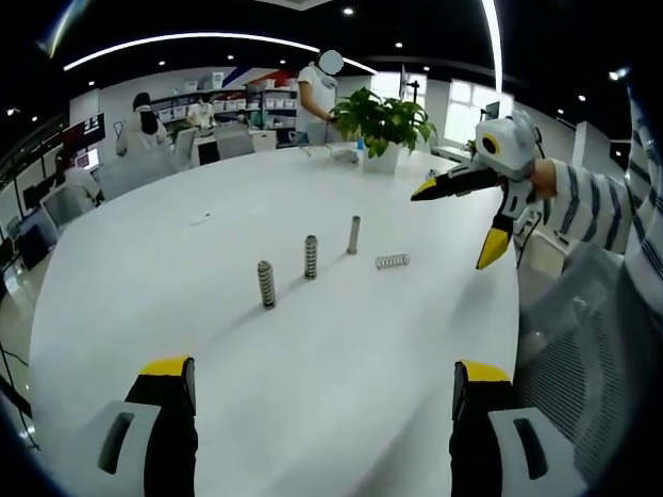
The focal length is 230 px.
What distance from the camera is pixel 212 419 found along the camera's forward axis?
0.410 ft

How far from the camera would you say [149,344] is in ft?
0.56

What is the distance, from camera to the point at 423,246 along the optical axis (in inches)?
14.85

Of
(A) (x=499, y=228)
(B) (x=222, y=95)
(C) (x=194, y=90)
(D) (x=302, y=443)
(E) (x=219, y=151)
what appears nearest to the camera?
(D) (x=302, y=443)

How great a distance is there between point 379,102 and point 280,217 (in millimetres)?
614

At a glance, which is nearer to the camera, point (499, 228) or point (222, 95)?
point (499, 228)

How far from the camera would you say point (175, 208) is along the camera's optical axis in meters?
0.47

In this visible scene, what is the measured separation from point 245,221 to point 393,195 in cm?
39.7

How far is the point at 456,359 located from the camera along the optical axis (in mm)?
190

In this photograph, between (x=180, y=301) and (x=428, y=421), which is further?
(x=180, y=301)

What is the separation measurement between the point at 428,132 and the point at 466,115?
514.4cm

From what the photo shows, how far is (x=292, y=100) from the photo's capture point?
503.2 centimetres

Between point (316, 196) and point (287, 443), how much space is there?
50.3 centimetres

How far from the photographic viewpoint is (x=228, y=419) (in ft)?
0.42

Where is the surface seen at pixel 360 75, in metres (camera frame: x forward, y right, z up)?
(5.008, 0.833, 5.000)

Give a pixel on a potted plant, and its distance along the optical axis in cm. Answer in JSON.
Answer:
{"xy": [386, 121], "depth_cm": 68.4}

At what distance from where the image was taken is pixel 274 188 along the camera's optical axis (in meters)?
0.58

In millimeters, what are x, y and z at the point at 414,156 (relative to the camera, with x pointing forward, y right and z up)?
(1406, 579, 645)
